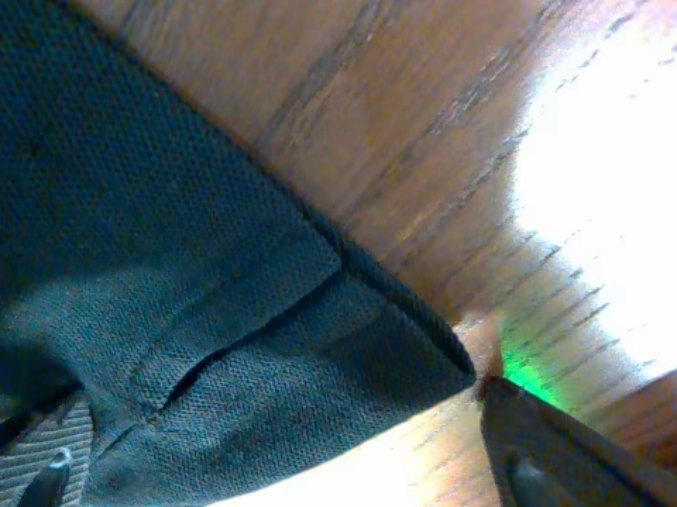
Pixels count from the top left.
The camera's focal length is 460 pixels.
To point right at the fabric at pixel (x=76, y=247), I need to shift 30 millimetres left and 44 millimetres up.
From where the picture was taken, the fabric at pixel (x=76, y=247) is about 67 millimetres away.
